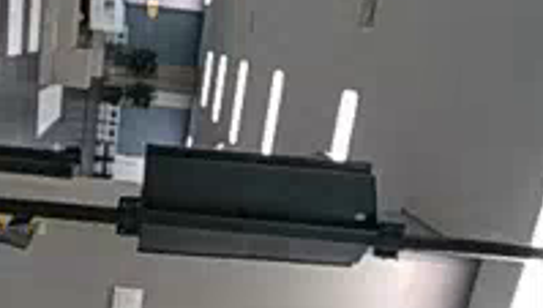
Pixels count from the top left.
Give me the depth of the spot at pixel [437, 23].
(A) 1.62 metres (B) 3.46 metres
(B) 3.46 metres
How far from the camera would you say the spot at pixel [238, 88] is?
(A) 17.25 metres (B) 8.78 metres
(B) 8.78 metres
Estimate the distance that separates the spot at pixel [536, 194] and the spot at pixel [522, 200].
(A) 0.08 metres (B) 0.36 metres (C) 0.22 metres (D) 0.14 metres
(A) 0.08 metres
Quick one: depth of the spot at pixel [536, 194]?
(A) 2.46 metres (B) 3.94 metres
(A) 2.46 metres
